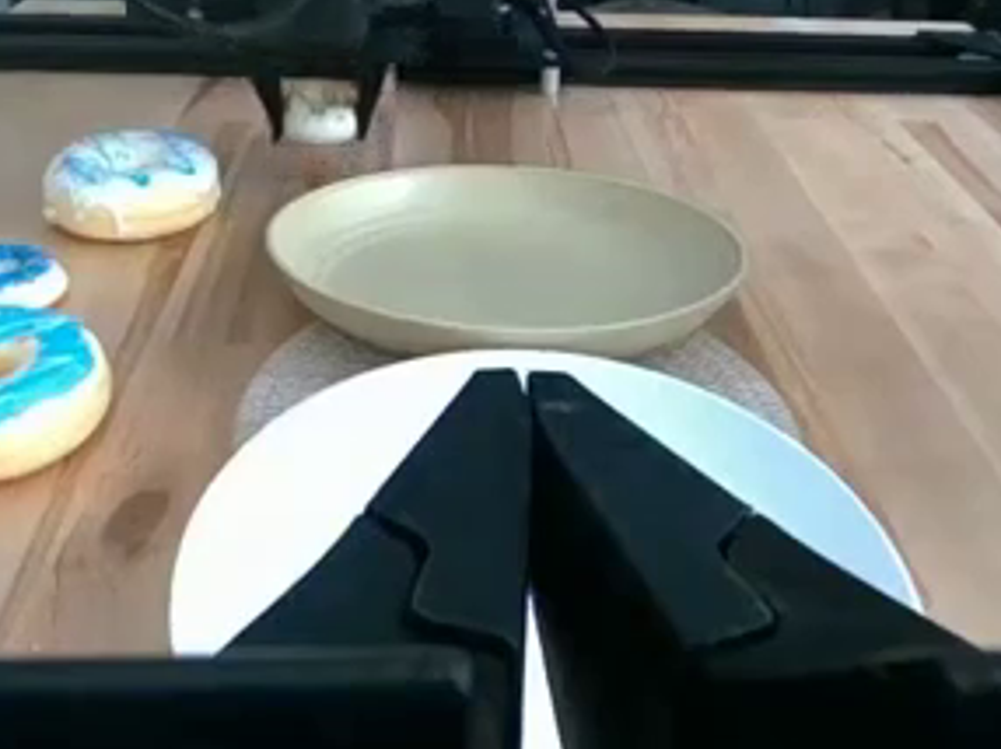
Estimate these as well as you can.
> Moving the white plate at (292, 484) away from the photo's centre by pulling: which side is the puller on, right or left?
left
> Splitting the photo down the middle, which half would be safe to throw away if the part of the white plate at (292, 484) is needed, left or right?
right
